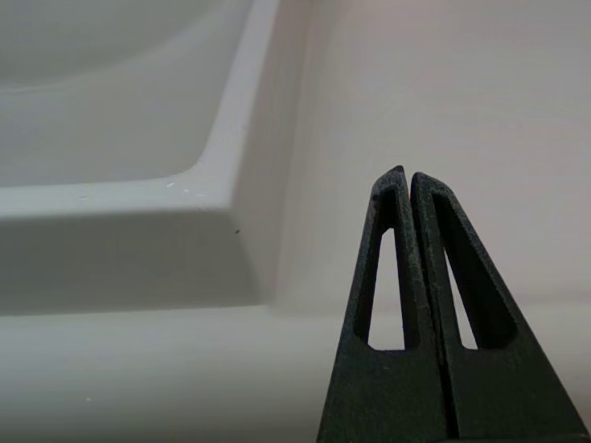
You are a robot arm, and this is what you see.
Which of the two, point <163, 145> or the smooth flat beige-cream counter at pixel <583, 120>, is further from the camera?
That would be point <163, 145>.
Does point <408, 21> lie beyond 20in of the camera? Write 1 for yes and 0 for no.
0
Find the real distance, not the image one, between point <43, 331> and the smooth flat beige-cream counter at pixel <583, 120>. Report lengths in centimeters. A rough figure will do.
It's about 28cm.
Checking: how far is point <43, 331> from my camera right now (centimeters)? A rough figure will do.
Around 21cm.
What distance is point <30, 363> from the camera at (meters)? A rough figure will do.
It's about 0.21m away.
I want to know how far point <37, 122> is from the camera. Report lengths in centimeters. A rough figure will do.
Depth: 44cm.
